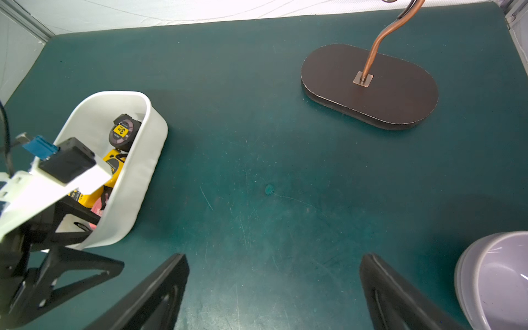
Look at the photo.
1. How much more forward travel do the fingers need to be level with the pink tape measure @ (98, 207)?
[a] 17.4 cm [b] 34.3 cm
a
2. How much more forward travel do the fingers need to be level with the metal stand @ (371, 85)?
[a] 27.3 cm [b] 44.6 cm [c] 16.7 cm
a
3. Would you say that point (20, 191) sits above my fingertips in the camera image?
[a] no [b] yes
b
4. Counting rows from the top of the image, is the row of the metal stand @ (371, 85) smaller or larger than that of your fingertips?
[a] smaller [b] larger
a
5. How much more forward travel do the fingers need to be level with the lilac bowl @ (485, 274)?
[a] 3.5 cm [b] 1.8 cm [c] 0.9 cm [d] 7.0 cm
d
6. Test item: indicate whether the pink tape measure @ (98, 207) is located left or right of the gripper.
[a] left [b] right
a
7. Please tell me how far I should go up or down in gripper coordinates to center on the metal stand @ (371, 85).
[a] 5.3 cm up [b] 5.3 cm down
a
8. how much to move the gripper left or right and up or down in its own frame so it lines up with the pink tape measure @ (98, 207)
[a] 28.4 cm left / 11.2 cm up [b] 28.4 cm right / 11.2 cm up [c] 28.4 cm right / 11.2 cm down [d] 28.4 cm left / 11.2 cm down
d
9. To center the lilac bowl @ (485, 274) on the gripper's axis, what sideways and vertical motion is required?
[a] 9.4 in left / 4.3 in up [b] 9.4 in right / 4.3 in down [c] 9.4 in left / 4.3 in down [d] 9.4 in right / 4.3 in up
b
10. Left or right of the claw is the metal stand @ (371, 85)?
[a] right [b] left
a
